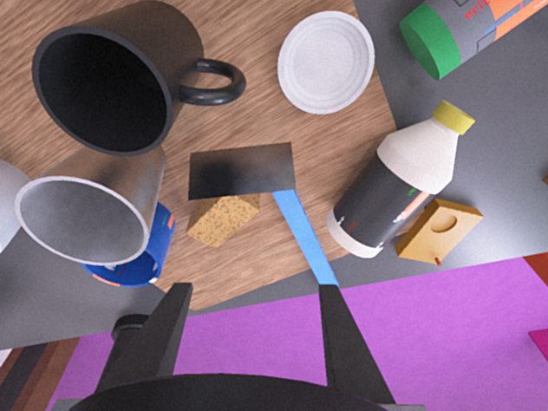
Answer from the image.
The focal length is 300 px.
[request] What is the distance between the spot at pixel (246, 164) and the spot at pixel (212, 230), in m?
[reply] 0.086
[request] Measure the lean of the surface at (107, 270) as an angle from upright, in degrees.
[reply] 0
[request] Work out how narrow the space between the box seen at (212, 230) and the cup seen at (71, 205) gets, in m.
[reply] 0.050
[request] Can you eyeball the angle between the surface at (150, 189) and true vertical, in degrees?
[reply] 7
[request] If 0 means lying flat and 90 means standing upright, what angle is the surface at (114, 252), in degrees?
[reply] 83
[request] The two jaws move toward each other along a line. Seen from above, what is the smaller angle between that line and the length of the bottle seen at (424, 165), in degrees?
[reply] 65
